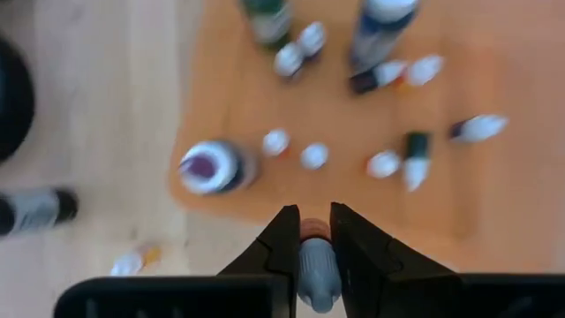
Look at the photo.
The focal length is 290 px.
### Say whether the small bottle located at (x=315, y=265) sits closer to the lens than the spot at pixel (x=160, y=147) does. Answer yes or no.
yes

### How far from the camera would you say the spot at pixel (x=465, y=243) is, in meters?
Roughly 0.242 m.

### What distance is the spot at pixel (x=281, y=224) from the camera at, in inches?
3.4 in.

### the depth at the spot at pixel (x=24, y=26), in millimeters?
273 mm, roughly.

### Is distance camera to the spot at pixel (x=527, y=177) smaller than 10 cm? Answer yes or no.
no

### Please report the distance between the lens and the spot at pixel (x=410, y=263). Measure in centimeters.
Depth: 6.1 cm.

